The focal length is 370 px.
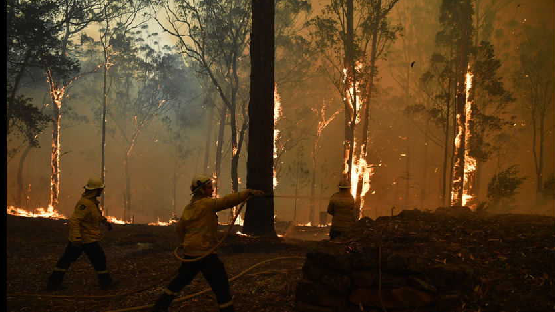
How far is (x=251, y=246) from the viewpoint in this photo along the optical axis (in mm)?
9357

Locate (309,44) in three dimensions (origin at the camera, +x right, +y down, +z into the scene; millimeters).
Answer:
(2686, -9475, 31871)

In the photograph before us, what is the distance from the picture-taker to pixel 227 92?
120 ft

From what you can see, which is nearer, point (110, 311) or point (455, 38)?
point (110, 311)

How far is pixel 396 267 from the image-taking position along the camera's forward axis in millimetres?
4205

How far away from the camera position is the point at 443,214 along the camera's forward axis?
682 cm

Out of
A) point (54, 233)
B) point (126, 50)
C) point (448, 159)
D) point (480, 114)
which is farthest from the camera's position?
point (448, 159)

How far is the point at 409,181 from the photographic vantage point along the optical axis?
147ft

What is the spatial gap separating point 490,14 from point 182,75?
33.5m

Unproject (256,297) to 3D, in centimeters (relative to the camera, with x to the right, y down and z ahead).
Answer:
(-33, 220, 576)

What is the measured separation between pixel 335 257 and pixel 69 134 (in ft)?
230

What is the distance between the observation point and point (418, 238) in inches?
206

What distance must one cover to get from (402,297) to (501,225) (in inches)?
99.3

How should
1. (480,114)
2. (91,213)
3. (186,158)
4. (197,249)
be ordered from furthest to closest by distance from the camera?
(186,158), (480,114), (91,213), (197,249)

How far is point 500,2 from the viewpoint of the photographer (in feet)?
112

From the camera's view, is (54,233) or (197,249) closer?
(197,249)

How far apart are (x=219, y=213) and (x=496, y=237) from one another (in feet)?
155

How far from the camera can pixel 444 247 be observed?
4.86 m

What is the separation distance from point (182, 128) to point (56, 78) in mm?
29610

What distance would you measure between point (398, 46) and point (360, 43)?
22854mm

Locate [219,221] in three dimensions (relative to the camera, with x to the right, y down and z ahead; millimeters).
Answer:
(-6040, 6925, 39115)

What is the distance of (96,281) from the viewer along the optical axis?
7017mm

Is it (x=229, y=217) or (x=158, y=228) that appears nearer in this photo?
(x=158, y=228)
